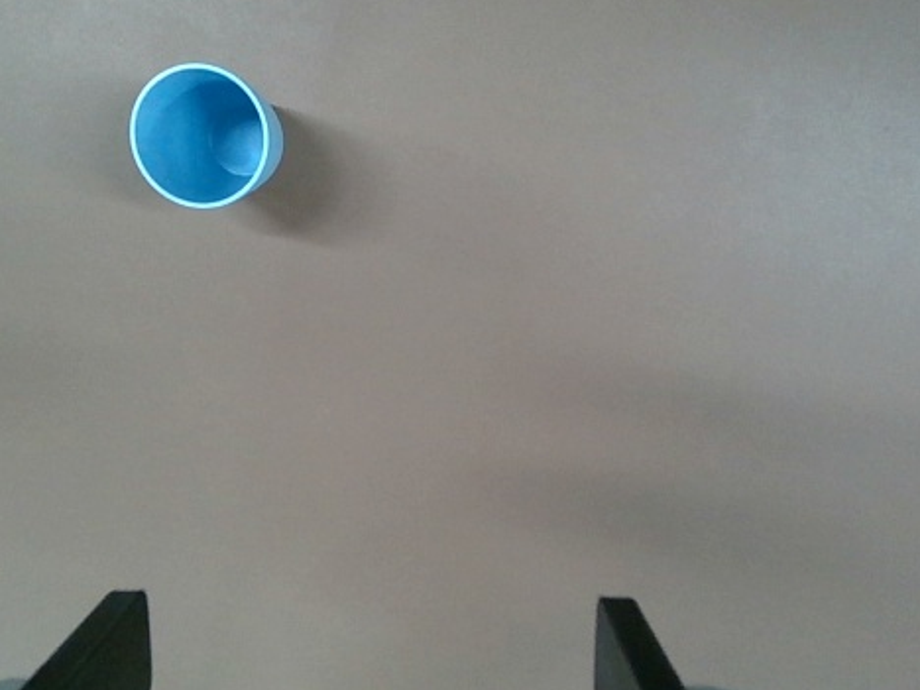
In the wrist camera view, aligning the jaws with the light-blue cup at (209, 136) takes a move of 0.137 m left and 0.153 m up.
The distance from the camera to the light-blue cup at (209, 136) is 0.520 m.
